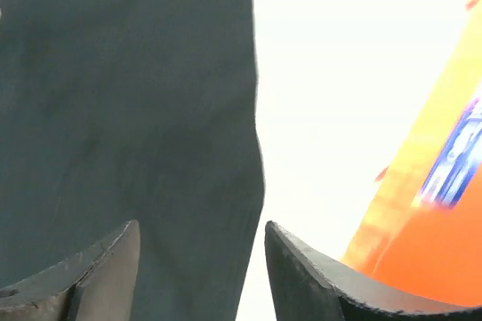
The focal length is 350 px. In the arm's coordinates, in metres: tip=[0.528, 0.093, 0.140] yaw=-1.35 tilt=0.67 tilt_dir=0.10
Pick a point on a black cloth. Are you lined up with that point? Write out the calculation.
Black cloth: at (101, 113)
Going straight down, the gripper lands at: (189, 177)
Offset right in the image ≈ -0.062 m
Offset up in the image ≈ 0.049 m
Image right, in the arm's axes = (cos(yaw), sin(yaw)) = (cos(-1.35), sin(-1.35)) = (0.219, -0.976)
Image up, in the arm's axes = (-sin(yaw), cos(yaw)) = (0.976, 0.219)
Move = offset right × image right + offset up × image up = -0.062 × (0.219, -0.976) + 0.049 × (0.976, 0.219) = (0.034, 0.071) m
Goal = tip + move = (0.528, 0.093) + (0.034, 0.071) = (0.562, 0.164) m
Length of the move = √(0.034² + 0.071²) = 0.079 m
Lined up (within 0.02 m)? 0.079 ≥ 0.02, so no
